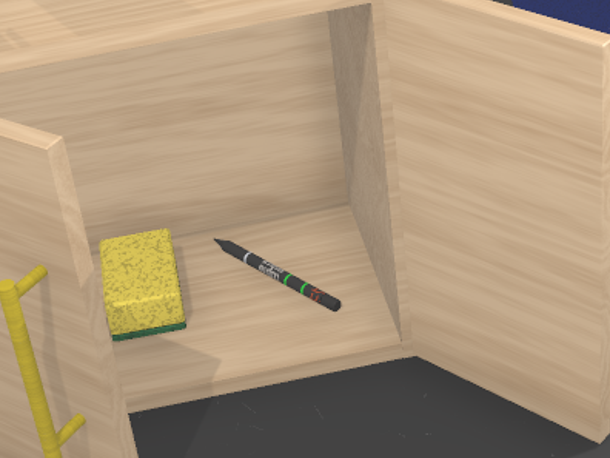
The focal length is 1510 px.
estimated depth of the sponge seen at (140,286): 1.149 meters
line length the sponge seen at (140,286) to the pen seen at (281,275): 0.113 meters
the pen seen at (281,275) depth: 1.186 meters
